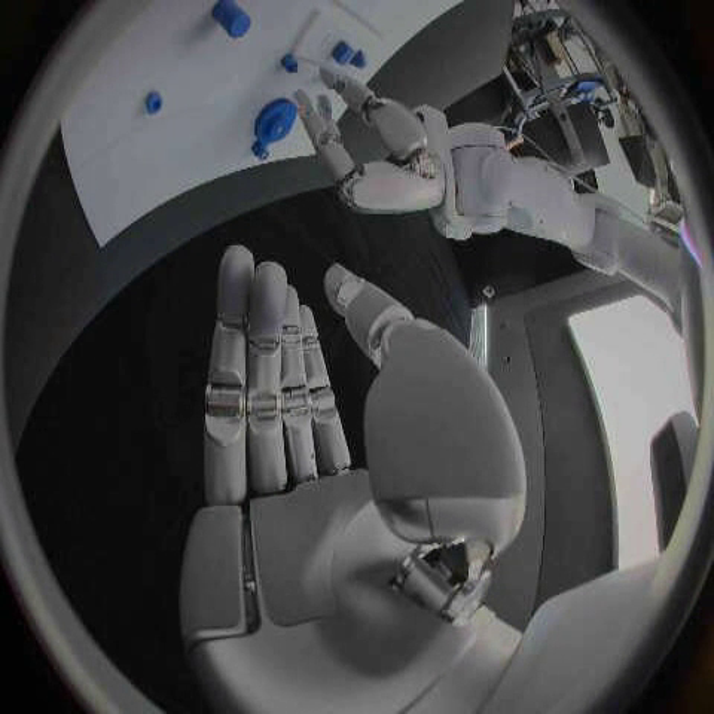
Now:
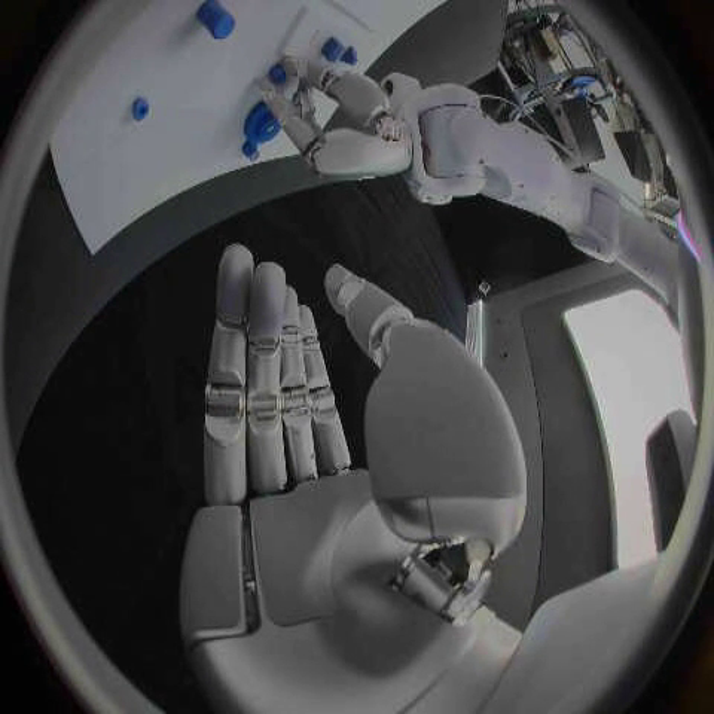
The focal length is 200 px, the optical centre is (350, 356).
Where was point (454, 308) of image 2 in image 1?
[457, 309]
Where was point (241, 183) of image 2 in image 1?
[250, 182]
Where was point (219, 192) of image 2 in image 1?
[228, 191]
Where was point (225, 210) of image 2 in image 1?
[233, 208]
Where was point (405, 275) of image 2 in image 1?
[409, 277]
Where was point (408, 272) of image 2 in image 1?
[412, 274]
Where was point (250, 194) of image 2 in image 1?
[258, 193]
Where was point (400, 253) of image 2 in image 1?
[405, 254]
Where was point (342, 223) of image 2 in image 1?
[347, 224]
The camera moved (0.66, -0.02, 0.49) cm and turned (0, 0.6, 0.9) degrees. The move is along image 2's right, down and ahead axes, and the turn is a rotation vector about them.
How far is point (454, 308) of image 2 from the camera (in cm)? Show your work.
Same point in image 1: (457, 309)
Lens distortion: too large to triangulate
Depth by eye: about 225.8 cm
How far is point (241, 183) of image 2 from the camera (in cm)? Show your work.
Same point in image 1: (250, 182)
Lens distortion: too large to triangulate
Depth by eye: about 27.2 cm
